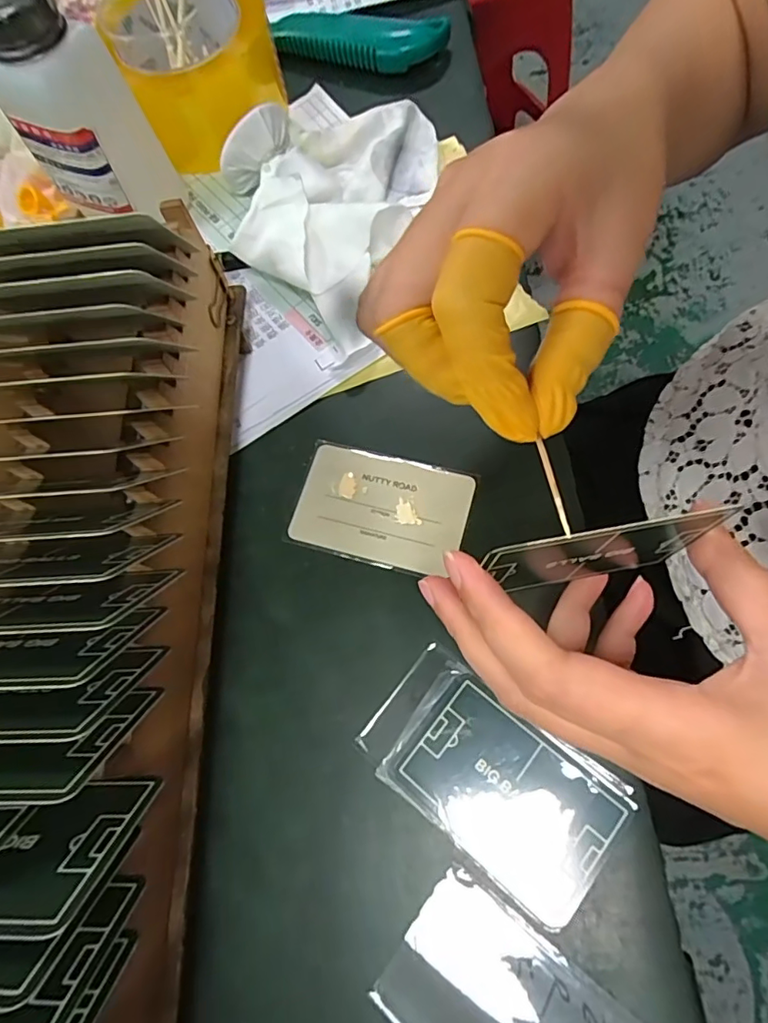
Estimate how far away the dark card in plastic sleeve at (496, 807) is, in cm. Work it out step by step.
Opposite edges: (383, 703), (599, 872)
True size ≈ 11.5 cm
Size in pixels = sqrt((599 - 383)^2 + (872 - 703)^2) = 274 px
Focal length ≈ 540 px
Depth = focal length * true size / size in pixels = 540 * 11.5 / 274 = 22.7 cm
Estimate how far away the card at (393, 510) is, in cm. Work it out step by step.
Opposite edges: (302, 488), (464, 531)
True size ≈ 8.5 cm
Size in pixels = sqrt((464 - 302)^2 + (531 - 488)^2) = 168 px
Depth = focal length * true size / size in pixels = 540 * 8.5 / 168 = 27.3 cm
